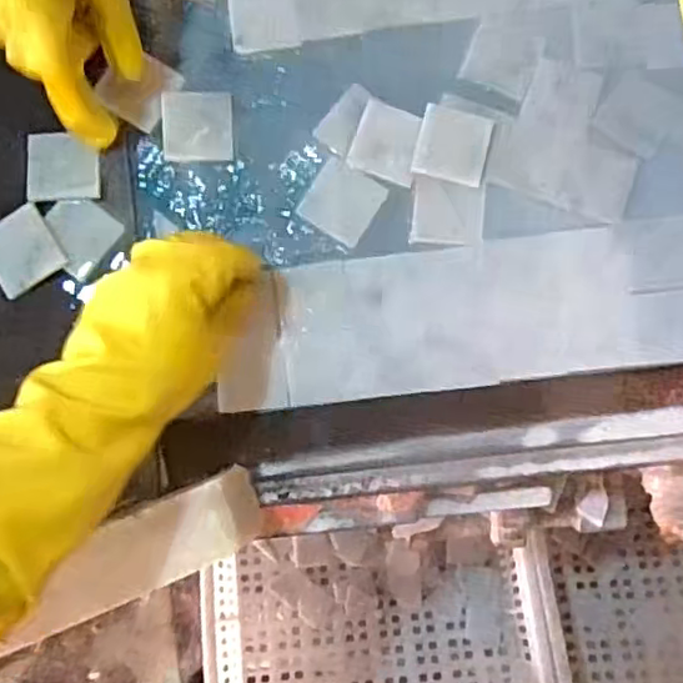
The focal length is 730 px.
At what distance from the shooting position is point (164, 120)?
0.517m

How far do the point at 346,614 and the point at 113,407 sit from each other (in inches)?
30.14

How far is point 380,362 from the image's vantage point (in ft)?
1.680

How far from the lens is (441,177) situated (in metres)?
0.509

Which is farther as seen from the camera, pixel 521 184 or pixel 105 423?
pixel 521 184

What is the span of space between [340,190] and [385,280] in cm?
7.1

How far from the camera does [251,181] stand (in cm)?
52.2

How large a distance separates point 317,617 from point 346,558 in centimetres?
9.1

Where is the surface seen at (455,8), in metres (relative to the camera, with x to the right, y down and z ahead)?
(0.080, -0.234, 0.514)

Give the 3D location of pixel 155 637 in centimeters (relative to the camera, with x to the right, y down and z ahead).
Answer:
(-12.8, 20.3, 50.5)

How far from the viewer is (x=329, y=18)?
0.519 metres

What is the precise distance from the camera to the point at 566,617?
1.064 m

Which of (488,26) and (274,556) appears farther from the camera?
(274,556)

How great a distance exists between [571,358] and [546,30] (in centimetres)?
23.0

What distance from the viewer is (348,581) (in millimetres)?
1073

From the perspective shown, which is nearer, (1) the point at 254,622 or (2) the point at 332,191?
(2) the point at 332,191

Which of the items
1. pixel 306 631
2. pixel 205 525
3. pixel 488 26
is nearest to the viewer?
pixel 205 525

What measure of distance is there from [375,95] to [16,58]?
231mm

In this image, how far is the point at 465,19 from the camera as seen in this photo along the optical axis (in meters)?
0.515

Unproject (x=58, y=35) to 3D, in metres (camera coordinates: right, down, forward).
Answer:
(-0.165, -0.178, 0.427)

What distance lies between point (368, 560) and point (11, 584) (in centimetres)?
78.3

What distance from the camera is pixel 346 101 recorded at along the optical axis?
516mm

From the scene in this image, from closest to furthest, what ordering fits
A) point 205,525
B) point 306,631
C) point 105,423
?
point 105,423 → point 205,525 → point 306,631
